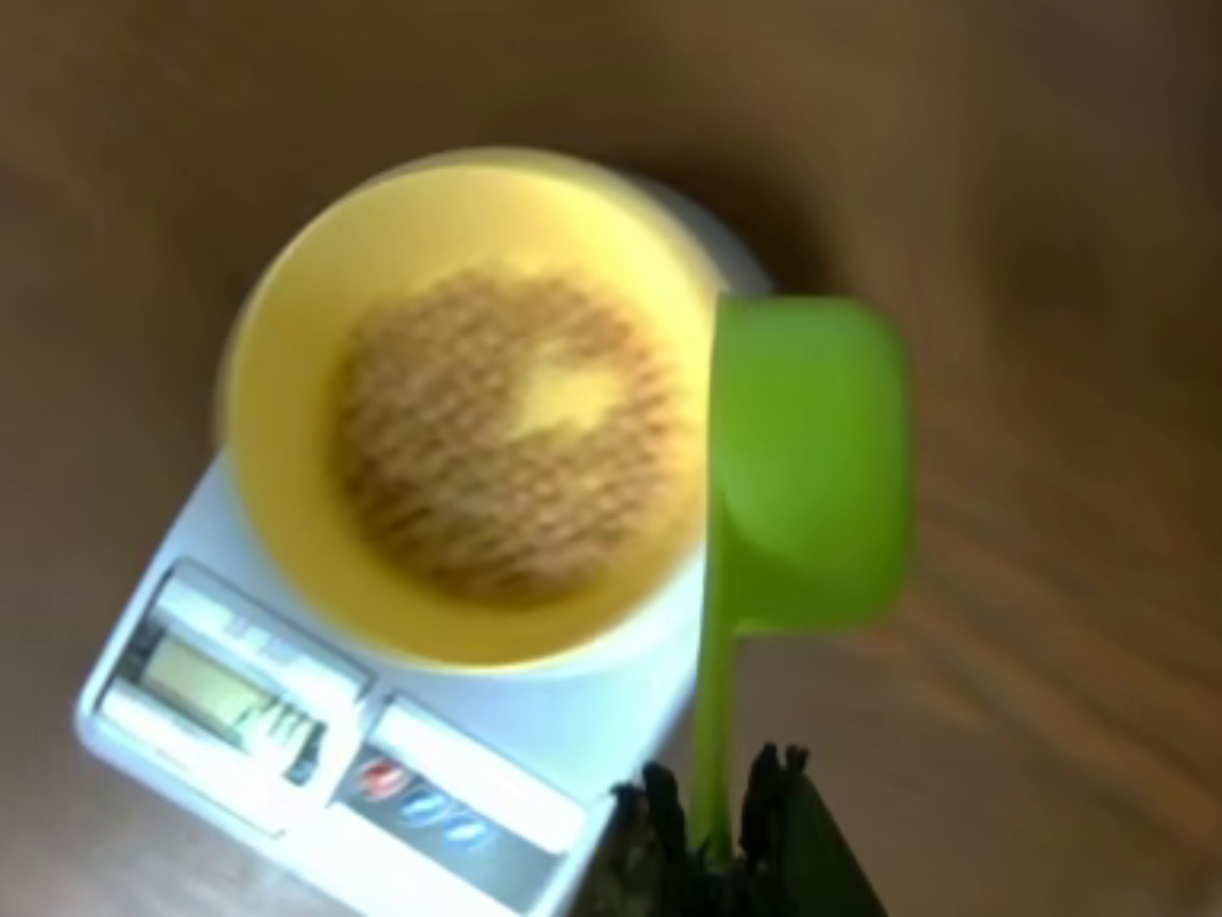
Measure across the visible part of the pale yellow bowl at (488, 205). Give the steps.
Physical size ≈ 12.1 cm
Edges: (447, 668), (485, 150)
Apparent size = sqrt((485 - 447)^2 + (668 - 150)^2) = 519 px
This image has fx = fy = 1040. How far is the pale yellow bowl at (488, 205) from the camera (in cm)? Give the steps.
Depth = focal length * physical size / apparent size = 1040 * 12.1 / 519 = 24.2 cm
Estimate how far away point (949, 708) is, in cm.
32.0
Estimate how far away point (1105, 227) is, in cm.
32.7
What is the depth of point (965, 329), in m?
0.325
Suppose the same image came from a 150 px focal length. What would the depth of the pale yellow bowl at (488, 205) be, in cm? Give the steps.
Depth = focal length * physical size / apparent size = 150 * 12.1 / 519 = 3.5 cm
